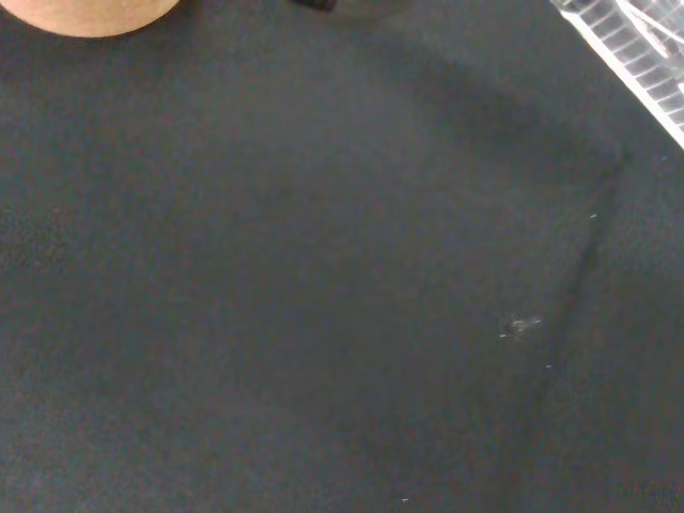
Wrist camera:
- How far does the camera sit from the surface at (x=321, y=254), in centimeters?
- Close to 22.9 cm.
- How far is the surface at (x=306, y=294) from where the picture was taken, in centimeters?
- Roughly 22.4 cm.
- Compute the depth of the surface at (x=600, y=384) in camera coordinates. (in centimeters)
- It's 23.7 cm away.
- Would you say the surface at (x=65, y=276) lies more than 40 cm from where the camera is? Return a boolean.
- false
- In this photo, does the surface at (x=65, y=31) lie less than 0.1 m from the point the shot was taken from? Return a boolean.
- false
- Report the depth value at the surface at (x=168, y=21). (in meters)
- About 0.239 m.
